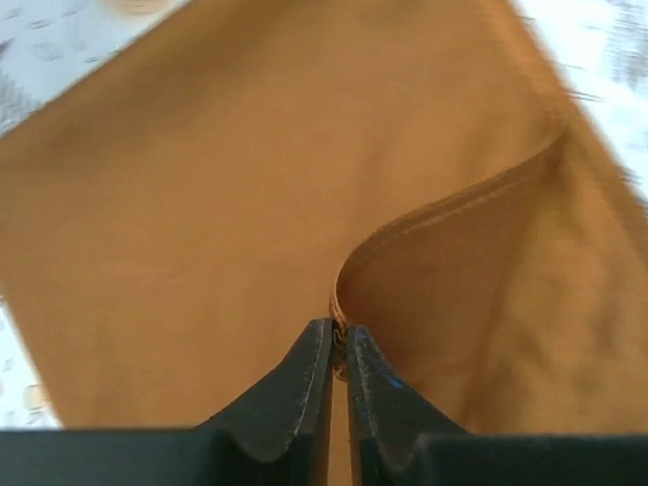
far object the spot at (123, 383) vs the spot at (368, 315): The spot at (123, 383).
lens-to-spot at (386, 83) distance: 20.7cm.
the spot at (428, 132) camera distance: 20.2cm.
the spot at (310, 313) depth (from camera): 21.2cm.
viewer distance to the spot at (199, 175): 22.7cm.
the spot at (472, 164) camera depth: 19.8cm.
